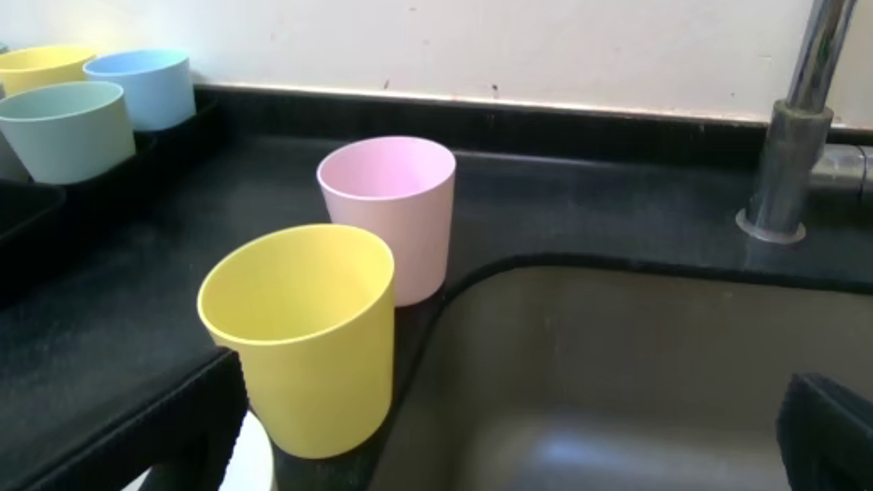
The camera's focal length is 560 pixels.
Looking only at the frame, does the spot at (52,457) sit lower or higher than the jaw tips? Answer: lower
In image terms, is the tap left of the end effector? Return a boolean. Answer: false
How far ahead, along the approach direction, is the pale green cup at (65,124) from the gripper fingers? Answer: around 0.271m
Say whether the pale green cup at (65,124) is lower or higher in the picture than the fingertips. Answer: higher
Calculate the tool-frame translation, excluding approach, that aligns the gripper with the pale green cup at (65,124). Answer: left: 0.304m; down: 0.056m
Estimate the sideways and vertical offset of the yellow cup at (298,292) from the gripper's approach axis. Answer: left: 0.104m; down: 0.089m
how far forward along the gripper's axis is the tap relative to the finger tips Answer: around 0.268m
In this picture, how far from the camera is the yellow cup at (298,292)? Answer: around 0.263m
